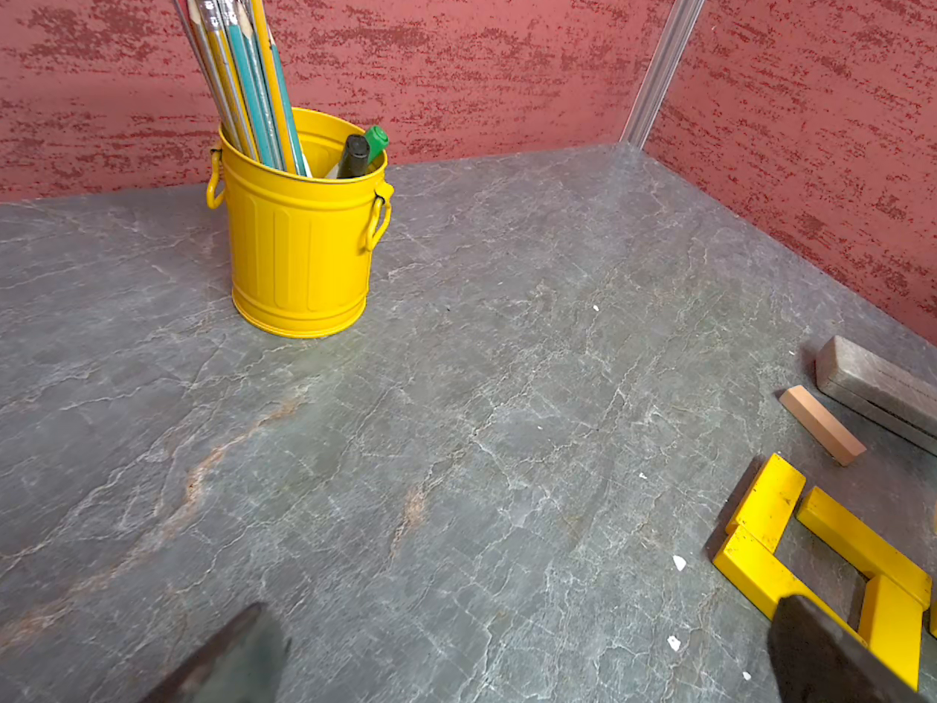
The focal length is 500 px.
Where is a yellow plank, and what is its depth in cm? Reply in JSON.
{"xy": [871, 555], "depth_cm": 36.0}
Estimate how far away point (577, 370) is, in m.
0.425
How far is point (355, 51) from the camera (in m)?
0.485
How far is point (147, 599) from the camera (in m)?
0.221
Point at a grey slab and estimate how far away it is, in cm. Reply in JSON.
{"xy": [98, 465], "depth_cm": 25.5}
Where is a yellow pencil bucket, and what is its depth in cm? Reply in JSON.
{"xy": [306, 226], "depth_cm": 30.2}
